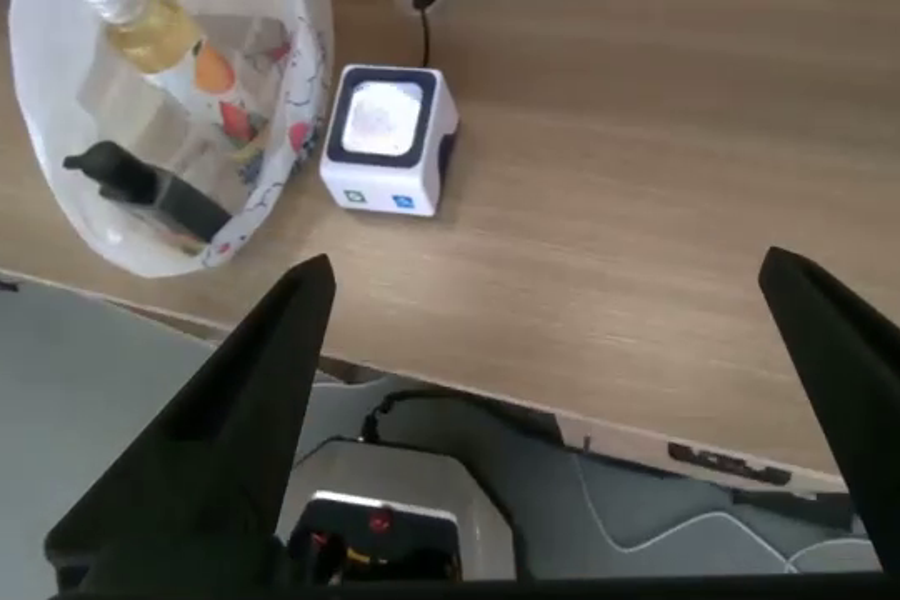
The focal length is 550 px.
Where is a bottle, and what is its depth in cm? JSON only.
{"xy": [154, 32], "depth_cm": 42.0}
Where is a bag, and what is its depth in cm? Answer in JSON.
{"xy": [90, 100], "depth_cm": 44.8}
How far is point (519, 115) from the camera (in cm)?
52.9
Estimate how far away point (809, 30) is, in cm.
53.5
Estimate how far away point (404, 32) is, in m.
0.58
